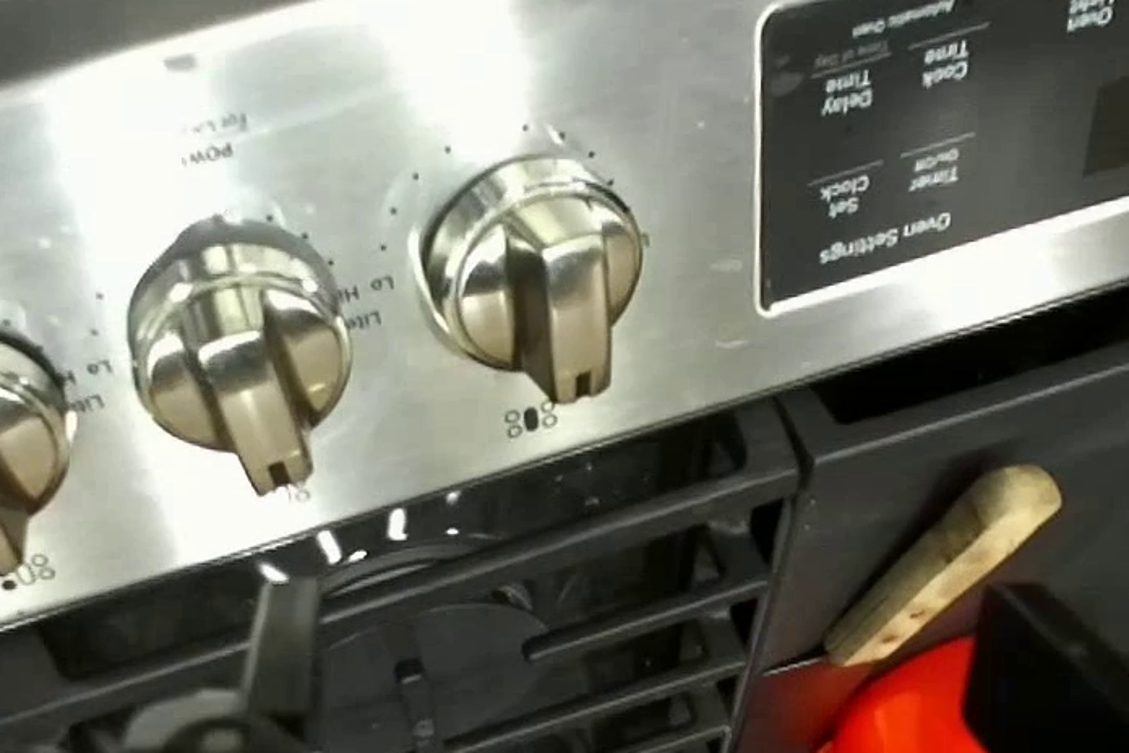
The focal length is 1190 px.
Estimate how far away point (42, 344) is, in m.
0.277
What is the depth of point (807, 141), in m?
0.294
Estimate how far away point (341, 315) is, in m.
0.287
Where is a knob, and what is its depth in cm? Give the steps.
Position in the image: (537, 242)
Opposite edges: (490, 364), (591, 173)
Apparent size = √((591 - 490)² + (364 - 173)²) = 216 px
Physical size ≈ 5.0 cm
Depth = focal length × physical size / apparent size = 1190 × 5.0 / 216 = 27.5 cm
